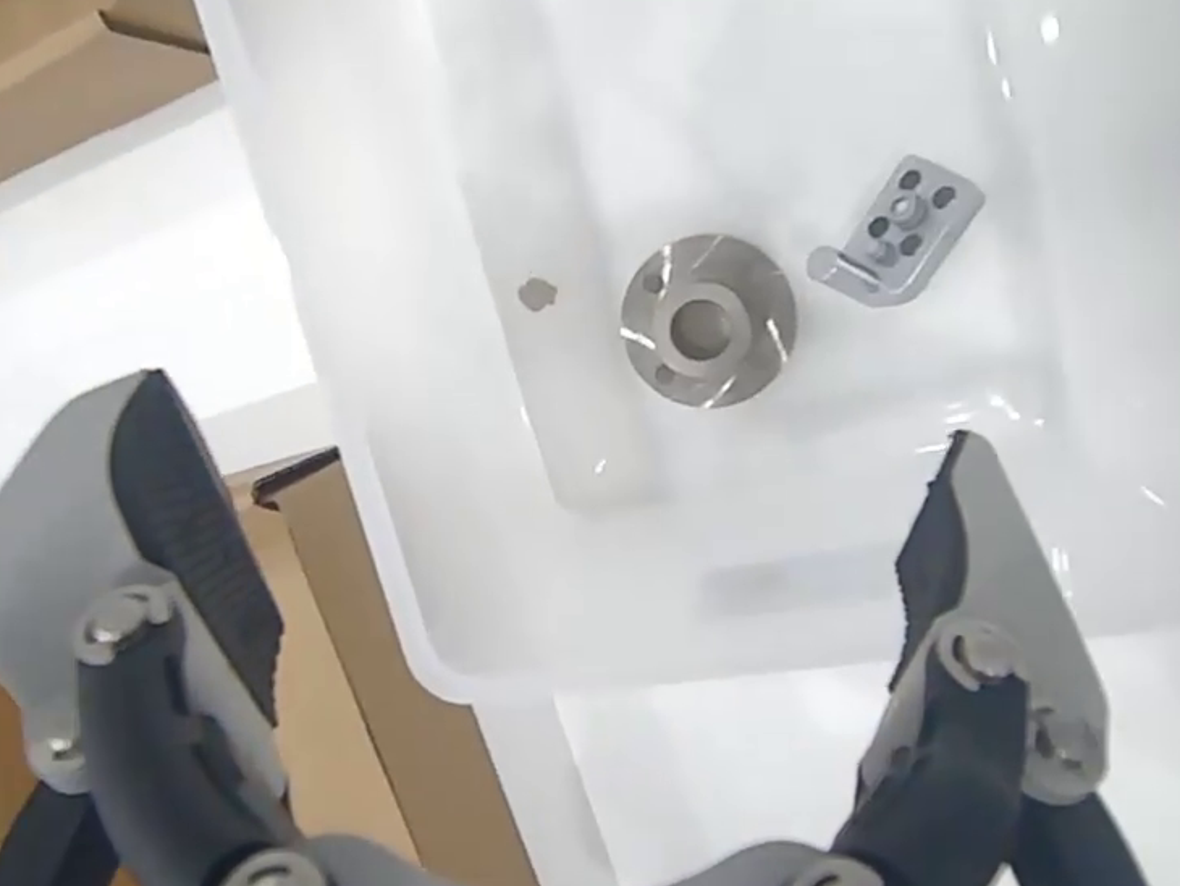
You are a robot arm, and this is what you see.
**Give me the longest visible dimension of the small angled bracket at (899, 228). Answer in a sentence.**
I'd guess 4.4 cm.

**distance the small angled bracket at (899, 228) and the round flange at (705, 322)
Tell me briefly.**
About 6.1 cm, straight-line.

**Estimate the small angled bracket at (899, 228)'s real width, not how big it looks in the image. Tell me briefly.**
About 2.6 cm, judging by the image.

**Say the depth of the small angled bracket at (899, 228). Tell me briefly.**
About 22.5 cm from the camera.

